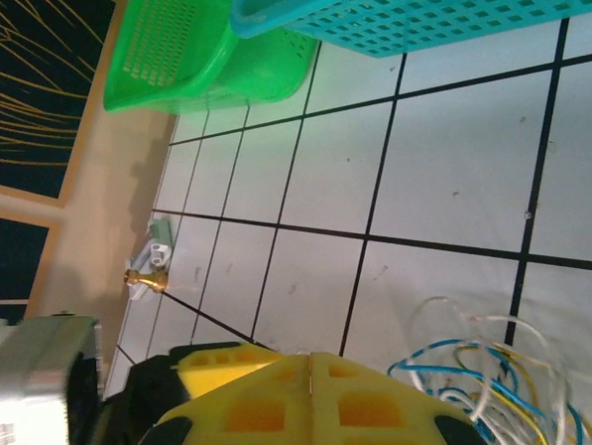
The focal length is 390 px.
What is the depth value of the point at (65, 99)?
22.3 in
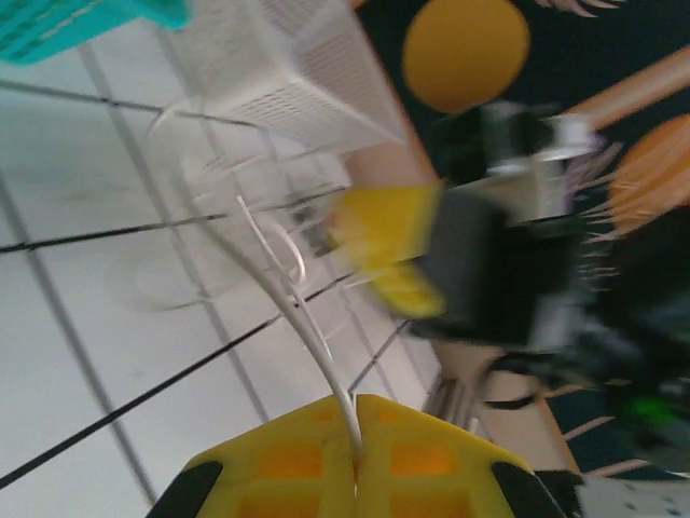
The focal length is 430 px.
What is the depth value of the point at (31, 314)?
8.3 in
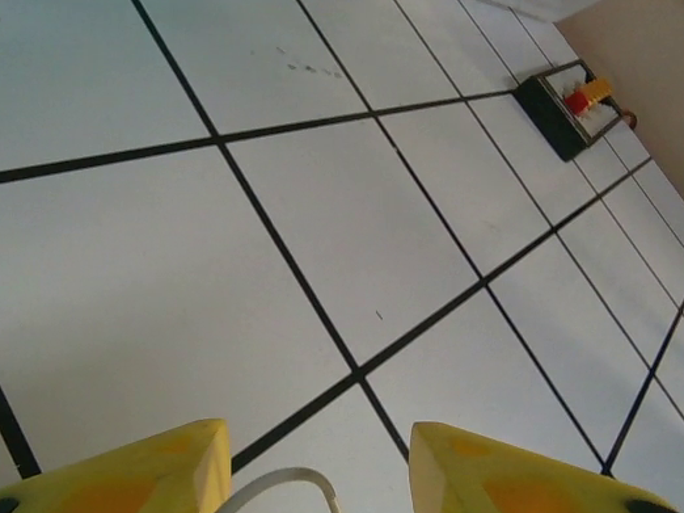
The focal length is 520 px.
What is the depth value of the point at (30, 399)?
4.6 in
